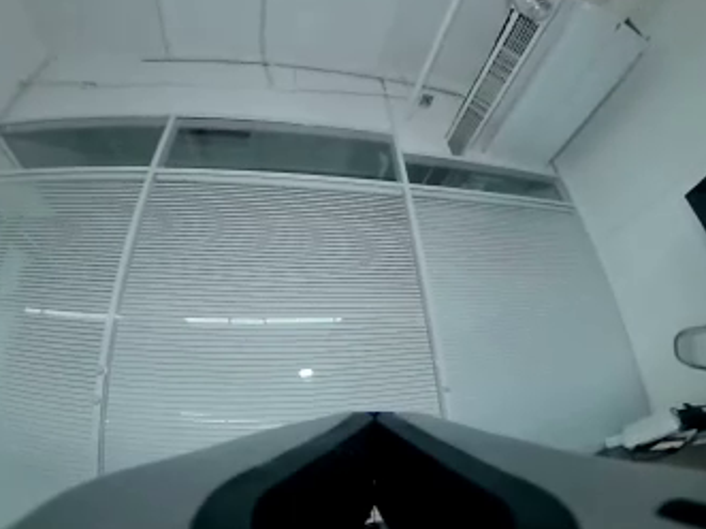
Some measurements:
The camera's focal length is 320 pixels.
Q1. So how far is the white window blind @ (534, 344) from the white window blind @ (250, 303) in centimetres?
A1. 131.3 cm

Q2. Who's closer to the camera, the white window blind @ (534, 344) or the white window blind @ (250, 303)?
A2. the white window blind @ (250, 303)

